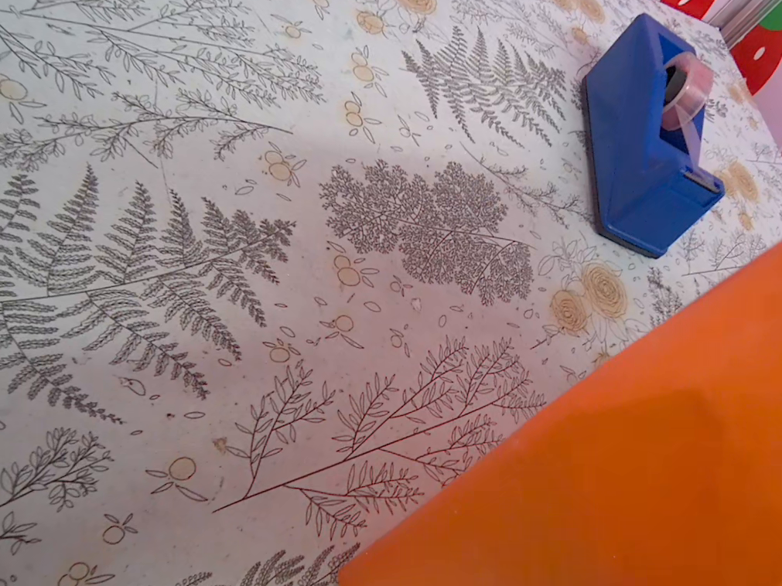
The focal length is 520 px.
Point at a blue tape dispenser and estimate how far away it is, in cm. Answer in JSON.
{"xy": [647, 87], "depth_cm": 35.8}
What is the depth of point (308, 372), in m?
0.228
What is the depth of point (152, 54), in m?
0.248
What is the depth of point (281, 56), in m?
0.287
